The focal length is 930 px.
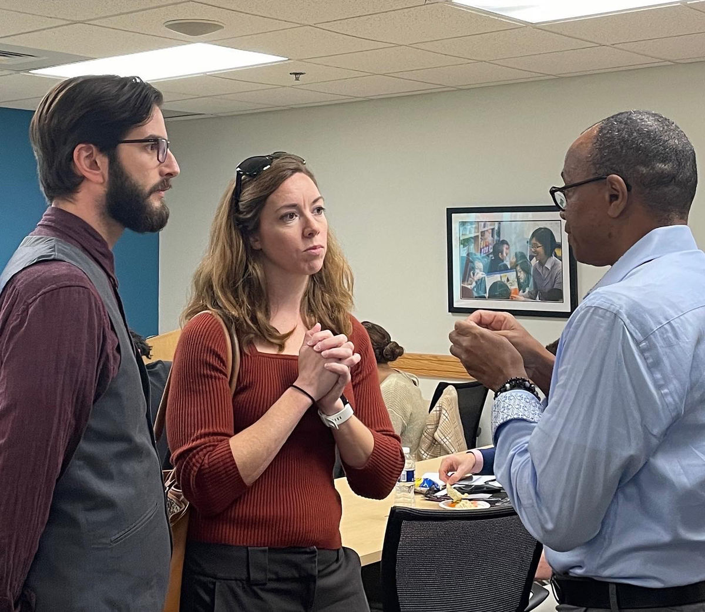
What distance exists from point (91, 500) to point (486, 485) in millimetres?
2295

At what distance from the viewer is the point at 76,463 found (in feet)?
4.48

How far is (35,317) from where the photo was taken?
1.32 meters

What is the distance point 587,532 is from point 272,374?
69cm

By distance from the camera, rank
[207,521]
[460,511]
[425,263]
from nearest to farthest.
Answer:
[207,521] < [460,511] < [425,263]

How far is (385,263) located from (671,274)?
5.51 meters

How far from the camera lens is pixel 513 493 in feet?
4.92

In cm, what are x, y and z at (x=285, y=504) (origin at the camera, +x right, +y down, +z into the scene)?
(-13, 38, 176)

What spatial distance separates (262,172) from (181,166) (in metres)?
6.43

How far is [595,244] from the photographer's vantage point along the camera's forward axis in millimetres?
1556

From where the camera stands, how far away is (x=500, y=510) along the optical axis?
238 centimetres

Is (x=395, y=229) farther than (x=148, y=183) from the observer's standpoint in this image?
Yes

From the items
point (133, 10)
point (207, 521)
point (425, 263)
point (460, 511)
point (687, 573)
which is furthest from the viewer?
point (425, 263)

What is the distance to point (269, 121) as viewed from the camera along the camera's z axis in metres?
7.57

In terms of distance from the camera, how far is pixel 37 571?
1.35 meters

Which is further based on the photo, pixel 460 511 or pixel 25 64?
pixel 25 64

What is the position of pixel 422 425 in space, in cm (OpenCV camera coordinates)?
(35, 59, 459)

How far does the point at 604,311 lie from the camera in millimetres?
1384

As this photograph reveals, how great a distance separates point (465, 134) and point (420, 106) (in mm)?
431

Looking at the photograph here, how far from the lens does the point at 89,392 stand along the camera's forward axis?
134cm

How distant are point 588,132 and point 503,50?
3.60 m

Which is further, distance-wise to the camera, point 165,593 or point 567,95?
point 567,95

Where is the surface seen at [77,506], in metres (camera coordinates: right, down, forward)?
(-0.40, 0.29, 1.36)
